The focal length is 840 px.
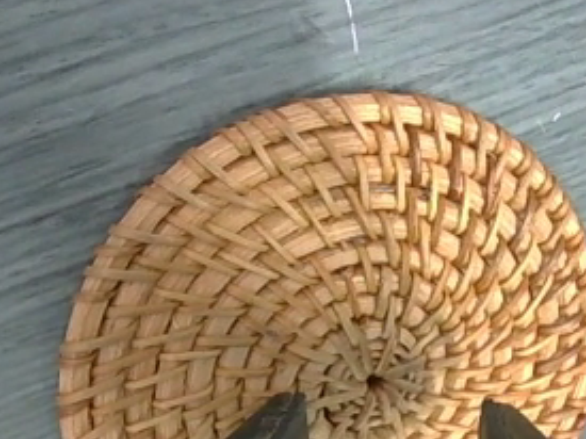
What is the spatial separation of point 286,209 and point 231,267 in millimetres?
13

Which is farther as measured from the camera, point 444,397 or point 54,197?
point 444,397

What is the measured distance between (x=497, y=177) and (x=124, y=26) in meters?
0.067

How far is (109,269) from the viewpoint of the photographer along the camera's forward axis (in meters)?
0.137

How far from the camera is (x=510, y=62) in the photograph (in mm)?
152

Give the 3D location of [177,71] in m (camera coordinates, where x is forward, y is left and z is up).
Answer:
(0.137, 0.017, 0.023)

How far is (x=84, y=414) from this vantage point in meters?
0.142

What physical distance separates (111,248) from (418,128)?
2.14 inches

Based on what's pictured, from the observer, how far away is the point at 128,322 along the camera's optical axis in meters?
0.140

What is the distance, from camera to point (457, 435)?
0.162 m

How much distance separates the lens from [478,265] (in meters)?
0.153

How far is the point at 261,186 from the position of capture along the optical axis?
140 millimetres

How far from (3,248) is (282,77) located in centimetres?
5.2

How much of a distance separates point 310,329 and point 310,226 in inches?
0.73

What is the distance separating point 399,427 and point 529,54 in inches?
2.91

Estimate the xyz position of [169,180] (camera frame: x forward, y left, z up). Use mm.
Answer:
(137, 19, 6)

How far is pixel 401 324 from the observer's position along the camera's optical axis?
15.2 cm

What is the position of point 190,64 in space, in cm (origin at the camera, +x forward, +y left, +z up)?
(13.8, 1.6, 2.4)

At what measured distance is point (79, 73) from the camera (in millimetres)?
134
